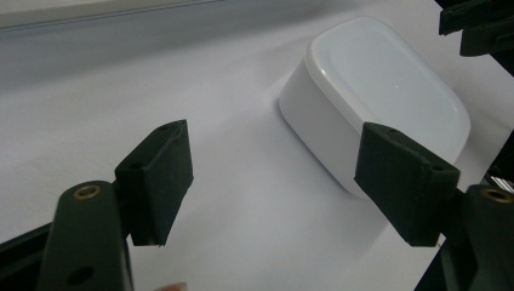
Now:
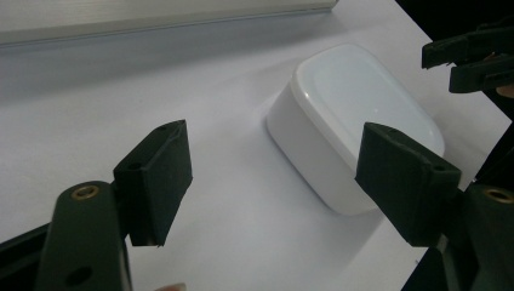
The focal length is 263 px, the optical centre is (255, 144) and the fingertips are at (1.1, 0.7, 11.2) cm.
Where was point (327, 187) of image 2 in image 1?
[345, 170]
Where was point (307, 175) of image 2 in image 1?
[323, 158]
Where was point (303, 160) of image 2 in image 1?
[319, 142]
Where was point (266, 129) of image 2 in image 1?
[278, 111]
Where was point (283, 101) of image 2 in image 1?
[296, 80]
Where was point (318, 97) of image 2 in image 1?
[335, 74]
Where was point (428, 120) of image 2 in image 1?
[453, 92]
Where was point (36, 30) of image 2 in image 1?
[33, 13]
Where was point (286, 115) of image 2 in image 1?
[301, 95]
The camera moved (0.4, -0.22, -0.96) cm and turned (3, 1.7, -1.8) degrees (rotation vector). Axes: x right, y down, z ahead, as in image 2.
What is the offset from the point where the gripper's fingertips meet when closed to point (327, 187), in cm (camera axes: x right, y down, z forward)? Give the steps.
Match in image 1: (345, 170)
Lens distortion: small
Corrected for the turn = (345, 170) rotated by (-3, -1.7, 1.8) degrees = (336, 186)
Parallax in x = 336 - 327 = 9 px, too small to triangulate
Estimated depth ≈ 20.1 cm
Right of the camera = (x - centre x) × depth / focal length = (327 - 255) × 20.1 / 263 = 5.5 cm
Down from the camera = (y - centre y) × depth / focal length = (187 - 144) × 20.1 / 263 = 3.3 cm
From the fingertips = (right, down, depth) - fingertips = (5.5, 3.3, 20.1) - (1.1, 0.7, 11.2) = (4.4, 2.6, 8.9) cm
Would the fingertips close on that exact spot? no
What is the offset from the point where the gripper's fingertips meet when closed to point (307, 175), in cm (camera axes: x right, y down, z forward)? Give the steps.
Match in image 1: (323, 158)
Lens distortion: small
Corrected for the turn = (323, 158) rotated by (-3, -1.7, 1.8) degrees = (314, 174)
Parallax in x = 314 - 307 = 7 px, too small to triangulate
Estimated depth ≈ 21.3 cm
Right of the camera = (x - centre x) × depth / focal length = (307 - 255) × 21.3 / 263 = 4.2 cm
Down from the camera = (y - centre y) × depth / focal length = (175 - 144) × 21.3 / 263 = 2.5 cm
From the fingertips = (right, down, depth) - fingertips = (4.2, 2.5, 21.3) - (1.1, 0.7, 11.2) = (3.1, 1.8, 10.1) cm
Would the fingertips close on that exact spot? no
